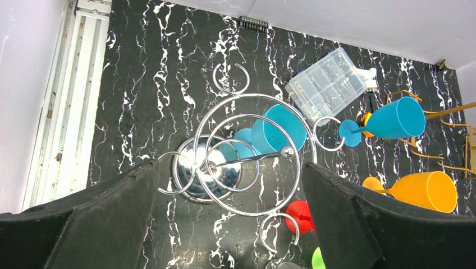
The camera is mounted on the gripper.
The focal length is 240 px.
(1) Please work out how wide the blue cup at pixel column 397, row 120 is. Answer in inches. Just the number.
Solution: 2.9
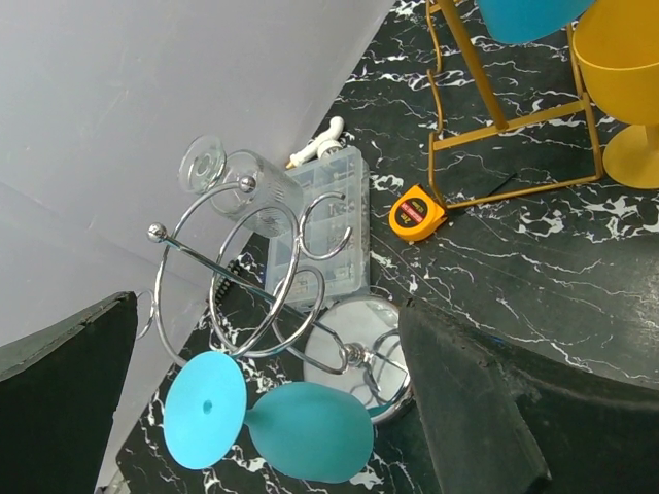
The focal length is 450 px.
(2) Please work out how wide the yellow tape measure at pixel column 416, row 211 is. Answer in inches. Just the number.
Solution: 2.2
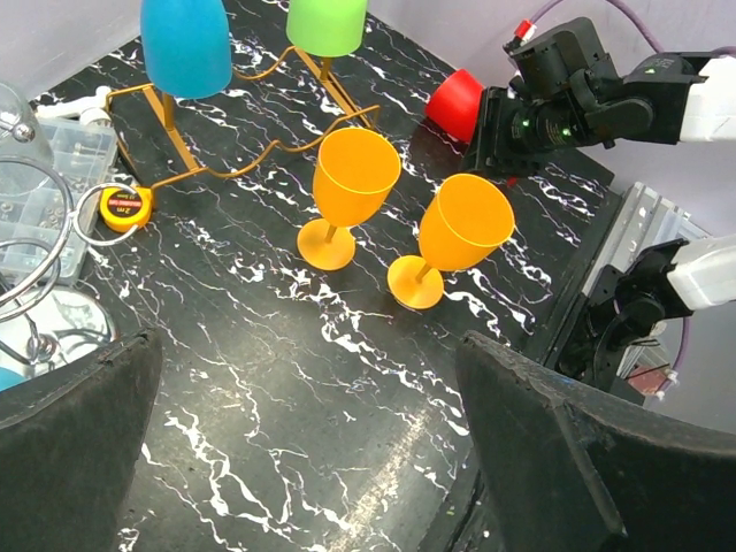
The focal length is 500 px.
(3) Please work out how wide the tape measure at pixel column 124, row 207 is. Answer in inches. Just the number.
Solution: 2.3
